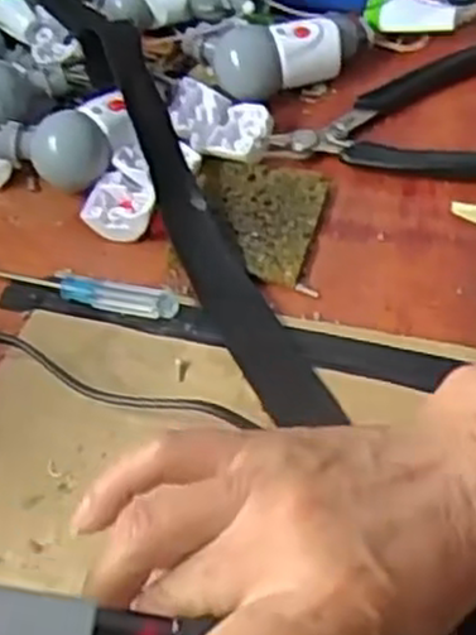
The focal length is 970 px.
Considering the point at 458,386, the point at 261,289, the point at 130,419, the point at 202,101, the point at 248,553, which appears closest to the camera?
the point at 248,553

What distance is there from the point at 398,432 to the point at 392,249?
12.6 centimetres

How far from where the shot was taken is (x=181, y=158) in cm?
43.2

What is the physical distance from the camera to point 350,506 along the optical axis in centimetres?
26.3

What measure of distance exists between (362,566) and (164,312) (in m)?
0.163

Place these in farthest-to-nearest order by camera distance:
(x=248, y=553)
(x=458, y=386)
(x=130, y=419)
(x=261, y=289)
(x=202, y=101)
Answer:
1. (x=202, y=101)
2. (x=261, y=289)
3. (x=130, y=419)
4. (x=458, y=386)
5. (x=248, y=553)

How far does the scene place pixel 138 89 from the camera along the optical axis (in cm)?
43.1

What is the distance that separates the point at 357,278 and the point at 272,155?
77 millimetres

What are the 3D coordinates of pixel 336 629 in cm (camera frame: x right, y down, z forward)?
(2.5, 7.9, 24.4)

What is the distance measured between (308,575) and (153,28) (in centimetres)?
32.6

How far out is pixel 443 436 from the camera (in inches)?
11.71

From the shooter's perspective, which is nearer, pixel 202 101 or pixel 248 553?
pixel 248 553

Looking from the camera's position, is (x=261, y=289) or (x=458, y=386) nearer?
(x=458, y=386)

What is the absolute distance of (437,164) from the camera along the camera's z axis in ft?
1.379

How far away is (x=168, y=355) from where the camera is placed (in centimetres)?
38.7

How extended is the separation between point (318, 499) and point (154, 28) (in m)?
0.305

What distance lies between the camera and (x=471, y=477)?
11.17 inches

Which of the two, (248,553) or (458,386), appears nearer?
(248,553)

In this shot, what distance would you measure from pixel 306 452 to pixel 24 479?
0.128 meters

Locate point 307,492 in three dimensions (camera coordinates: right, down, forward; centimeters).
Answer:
(1.9, 4.8, 26.4)

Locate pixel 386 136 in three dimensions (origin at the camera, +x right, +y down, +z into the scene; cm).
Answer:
(6.8, -8.3, 44.3)

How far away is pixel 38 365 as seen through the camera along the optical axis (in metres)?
0.380

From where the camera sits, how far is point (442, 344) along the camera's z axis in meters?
0.367
